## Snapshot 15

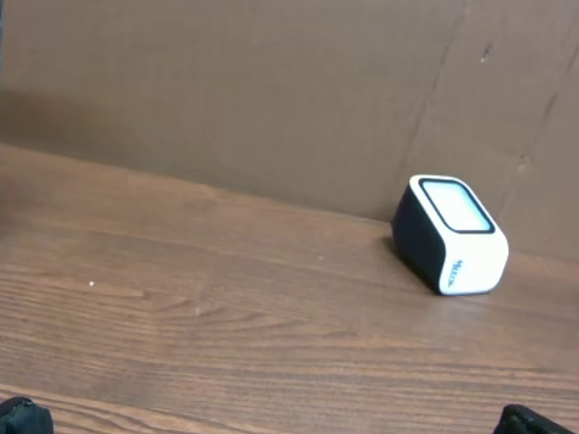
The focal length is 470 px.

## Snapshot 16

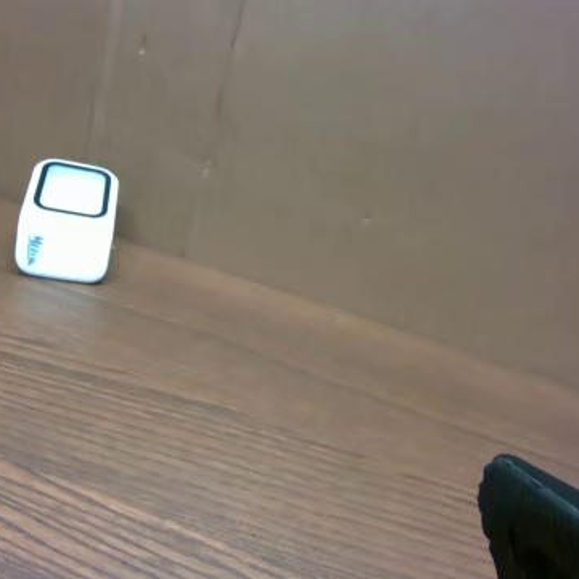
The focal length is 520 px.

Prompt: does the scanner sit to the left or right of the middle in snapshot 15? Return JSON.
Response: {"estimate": "right"}

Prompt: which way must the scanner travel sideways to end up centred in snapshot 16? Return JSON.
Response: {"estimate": "right"}

